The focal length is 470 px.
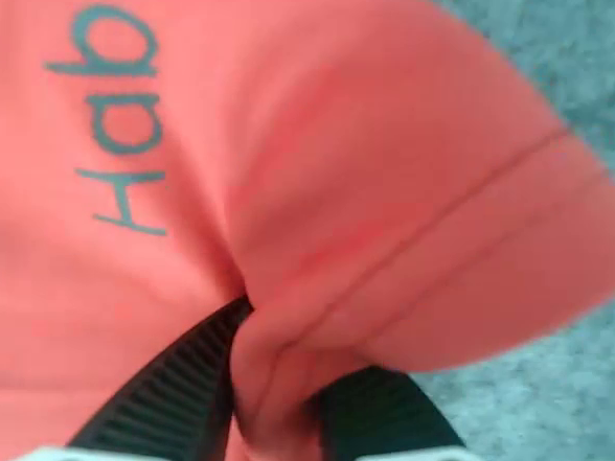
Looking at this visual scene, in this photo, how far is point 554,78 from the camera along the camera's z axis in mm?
100

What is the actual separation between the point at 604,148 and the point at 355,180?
54mm

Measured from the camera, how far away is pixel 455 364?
0.422 feet

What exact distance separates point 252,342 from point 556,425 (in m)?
0.107

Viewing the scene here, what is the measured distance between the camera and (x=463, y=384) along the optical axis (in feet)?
0.471

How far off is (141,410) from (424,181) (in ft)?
0.241

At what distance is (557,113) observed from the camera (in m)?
0.101

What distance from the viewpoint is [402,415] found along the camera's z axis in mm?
89

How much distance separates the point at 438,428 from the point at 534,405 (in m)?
0.080

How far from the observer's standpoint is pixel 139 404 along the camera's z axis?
0.288 ft

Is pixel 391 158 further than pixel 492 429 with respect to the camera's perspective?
No

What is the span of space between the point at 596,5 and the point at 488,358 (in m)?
0.092

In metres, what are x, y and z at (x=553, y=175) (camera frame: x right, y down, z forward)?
(0.053, -0.012, 0.104)

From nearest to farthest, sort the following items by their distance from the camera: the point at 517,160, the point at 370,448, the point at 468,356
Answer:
the point at 370,448
the point at 517,160
the point at 468,356

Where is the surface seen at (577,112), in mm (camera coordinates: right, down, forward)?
(57, -25, 103)

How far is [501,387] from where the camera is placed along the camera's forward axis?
0.144 m

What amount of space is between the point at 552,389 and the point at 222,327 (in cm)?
10.1

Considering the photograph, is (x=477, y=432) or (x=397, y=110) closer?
(x=397, y=110)

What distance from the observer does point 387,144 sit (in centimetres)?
10.3

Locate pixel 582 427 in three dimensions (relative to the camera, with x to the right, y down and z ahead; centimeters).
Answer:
(8.7, 6.2, 15.2)

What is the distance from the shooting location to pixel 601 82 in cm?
10.0

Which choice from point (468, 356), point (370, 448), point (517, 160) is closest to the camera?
point (370, 448)

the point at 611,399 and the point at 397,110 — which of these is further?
the point at 611,399
